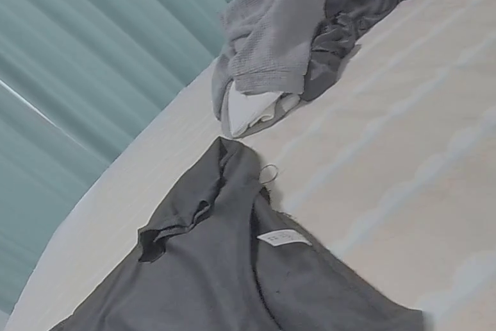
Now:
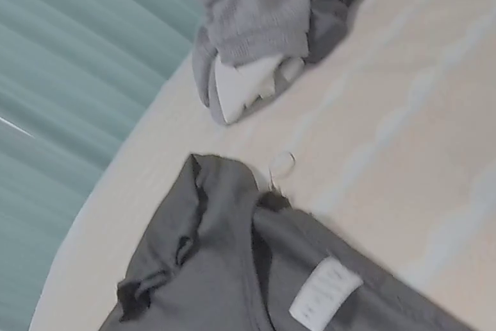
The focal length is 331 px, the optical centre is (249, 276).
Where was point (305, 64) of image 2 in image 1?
[300, 100]
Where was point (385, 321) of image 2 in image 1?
[314, 274]
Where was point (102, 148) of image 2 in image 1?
[111, 140]
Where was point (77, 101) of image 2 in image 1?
[95, 91]
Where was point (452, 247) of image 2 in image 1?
[361, 233]
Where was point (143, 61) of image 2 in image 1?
[162, 62]
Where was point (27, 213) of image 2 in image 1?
[31, 191]
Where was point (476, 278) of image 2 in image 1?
[371, 251]
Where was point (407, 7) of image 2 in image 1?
[381, 66]
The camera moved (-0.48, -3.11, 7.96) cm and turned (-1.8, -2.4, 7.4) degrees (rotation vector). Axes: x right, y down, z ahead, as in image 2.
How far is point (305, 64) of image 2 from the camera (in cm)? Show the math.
Same point in image 1: (300, 100)
Lens distortion: too large to triangulate
Depth ≈ 27.4 cm
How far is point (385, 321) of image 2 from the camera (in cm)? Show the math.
Same point in image 1: (314, 274)
Lens distortion: too large to triangulate
Depth ≈ 12.4 cm
